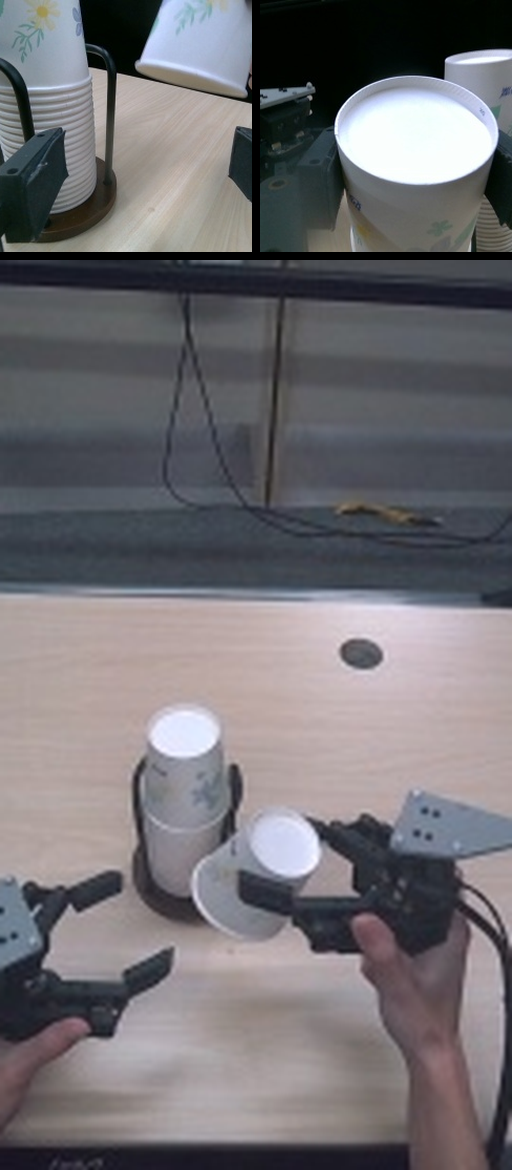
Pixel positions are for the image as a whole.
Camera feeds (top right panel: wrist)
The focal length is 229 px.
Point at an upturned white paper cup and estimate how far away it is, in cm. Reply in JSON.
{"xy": [418, 136], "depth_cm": 7.9}
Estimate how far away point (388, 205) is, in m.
0.067
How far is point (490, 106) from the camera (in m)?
0.154
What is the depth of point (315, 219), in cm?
7.2
